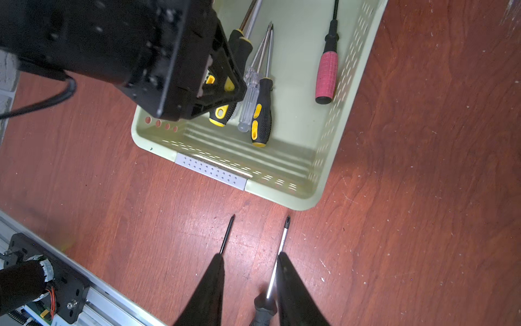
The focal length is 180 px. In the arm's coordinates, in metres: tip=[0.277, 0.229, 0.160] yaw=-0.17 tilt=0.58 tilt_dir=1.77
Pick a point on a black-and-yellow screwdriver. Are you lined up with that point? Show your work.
Black-and-yellow screwdriver: pixel (261, 122)
Spot straight below the gripper: (281, 211)
Offset right in the image: about -0.022 m
Offset up in the image: about 0.105 m
Image right, in the arm's axes = (cos(yaw), sin(yaw)) = (cos(-0.17), sin(-0.17)) = (0.986, -0.169)
Image up, in the arm's axes = (-sin(yaw), cos(yaw)) = (0.169, 0.986)
Move = offset right * image right + offset up * image up = -0.022 * (0.986, -0.169) + 0.105 * (0.169, 0.986) = (-0.004, 0.107) m
Goal = tip + move = (0.277, 0.229) + (-0.004, 0.107) = (0.273, 0.336) m
Distance to move = sqrt((-0.004)^2 + 0.107^2) = 0.107 m
Lined up (within 0.02 m)? 0.107 >= 0.02, so no
